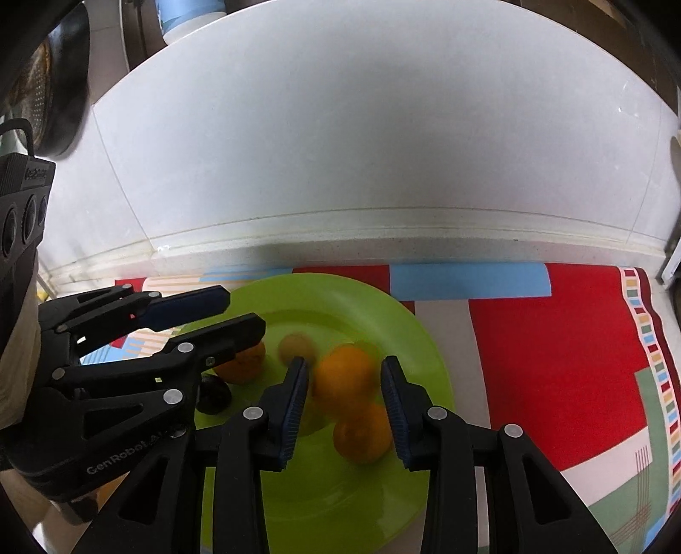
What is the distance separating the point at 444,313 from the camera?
199 millimetres

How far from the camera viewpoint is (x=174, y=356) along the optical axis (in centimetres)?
8.5

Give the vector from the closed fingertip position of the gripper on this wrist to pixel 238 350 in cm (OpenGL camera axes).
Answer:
(-5.8, 0.6, 0.0)

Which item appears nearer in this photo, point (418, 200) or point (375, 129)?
point (375, 129)

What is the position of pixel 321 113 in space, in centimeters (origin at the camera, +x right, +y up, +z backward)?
(-1.6, 12.5, -15.2)

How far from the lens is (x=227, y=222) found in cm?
22.8

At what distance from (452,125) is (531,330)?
0.170m

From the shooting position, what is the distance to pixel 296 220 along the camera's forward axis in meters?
0.221

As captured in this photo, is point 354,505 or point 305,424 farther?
point 305,424

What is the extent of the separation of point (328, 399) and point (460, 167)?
0.186 metres

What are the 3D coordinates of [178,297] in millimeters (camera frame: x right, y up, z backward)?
(-93, -2, -126)

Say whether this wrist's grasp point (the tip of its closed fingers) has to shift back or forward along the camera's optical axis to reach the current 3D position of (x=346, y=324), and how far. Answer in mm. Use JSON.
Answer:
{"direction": "forward", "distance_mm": 63}

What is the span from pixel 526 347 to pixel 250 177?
261mm

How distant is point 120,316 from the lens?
0.334 feet

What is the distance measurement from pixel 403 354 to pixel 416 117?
163mm

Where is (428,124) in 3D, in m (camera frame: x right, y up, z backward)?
(0.059, 0.119, -0.150)

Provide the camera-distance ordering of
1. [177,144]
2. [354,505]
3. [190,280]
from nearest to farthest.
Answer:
[354,505], [177,144], [190,280]

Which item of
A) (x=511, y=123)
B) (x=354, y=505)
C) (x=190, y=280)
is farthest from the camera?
(x=190, y=280)

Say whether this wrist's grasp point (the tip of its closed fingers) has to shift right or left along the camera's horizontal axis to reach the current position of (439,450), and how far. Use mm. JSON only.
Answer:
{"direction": "right", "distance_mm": 26}

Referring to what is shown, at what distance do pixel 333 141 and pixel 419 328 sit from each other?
0.146 m

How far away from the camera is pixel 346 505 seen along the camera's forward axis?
10.8 cm

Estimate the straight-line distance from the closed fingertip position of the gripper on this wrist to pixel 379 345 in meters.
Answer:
0.051

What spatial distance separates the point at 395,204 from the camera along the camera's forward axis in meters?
0.204

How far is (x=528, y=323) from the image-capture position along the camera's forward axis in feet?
0.580

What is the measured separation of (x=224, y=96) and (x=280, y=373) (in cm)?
21.2

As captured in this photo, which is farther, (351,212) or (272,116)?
(351,212)

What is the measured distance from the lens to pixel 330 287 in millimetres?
209
